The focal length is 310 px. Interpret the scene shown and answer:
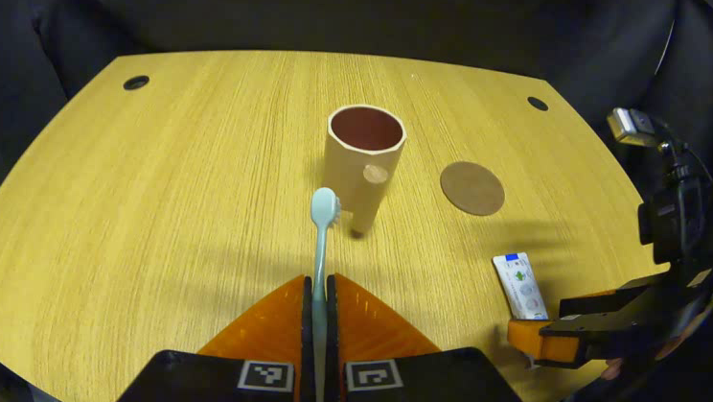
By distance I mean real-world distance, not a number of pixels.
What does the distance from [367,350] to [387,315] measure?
2.7 cm

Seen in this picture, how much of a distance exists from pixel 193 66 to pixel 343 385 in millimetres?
586

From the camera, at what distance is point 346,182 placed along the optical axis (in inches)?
10.97

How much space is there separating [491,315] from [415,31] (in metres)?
0.56

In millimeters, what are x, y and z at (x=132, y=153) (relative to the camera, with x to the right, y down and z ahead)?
(-281, -57, 308)

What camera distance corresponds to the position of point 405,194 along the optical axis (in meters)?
0.34

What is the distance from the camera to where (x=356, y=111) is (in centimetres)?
28.8

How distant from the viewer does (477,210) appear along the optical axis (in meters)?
0.33

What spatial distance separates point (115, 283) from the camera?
213 millimetres

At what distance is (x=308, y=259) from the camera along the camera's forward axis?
276 millimetres

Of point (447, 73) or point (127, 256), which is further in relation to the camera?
point (447, 73)

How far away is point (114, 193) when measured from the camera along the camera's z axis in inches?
10.62

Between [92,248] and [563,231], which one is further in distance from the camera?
[563,231]

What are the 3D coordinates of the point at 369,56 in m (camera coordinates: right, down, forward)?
(0.032, -0.325, 0.548)

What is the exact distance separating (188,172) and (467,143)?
367 mm

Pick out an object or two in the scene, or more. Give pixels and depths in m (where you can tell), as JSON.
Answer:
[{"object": "cup", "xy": [363, 164], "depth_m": 0.255}, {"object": "coaster", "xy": [471, 188], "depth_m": 0.353}, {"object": "toothbrush", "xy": [321, 226]}]

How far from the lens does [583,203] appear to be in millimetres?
362

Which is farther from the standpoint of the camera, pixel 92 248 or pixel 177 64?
pixel 177 64
